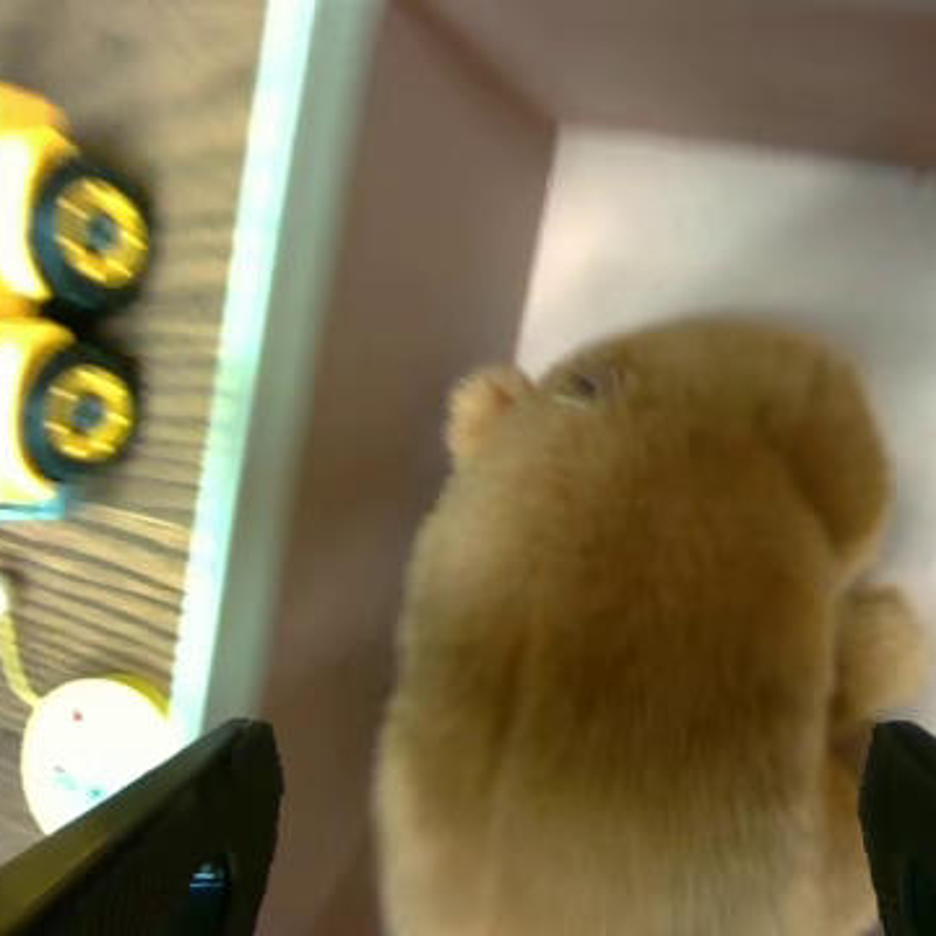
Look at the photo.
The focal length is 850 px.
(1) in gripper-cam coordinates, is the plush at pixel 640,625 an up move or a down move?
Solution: up
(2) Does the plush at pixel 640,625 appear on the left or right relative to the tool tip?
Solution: right
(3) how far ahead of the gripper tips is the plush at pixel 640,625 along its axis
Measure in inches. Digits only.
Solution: 0.5
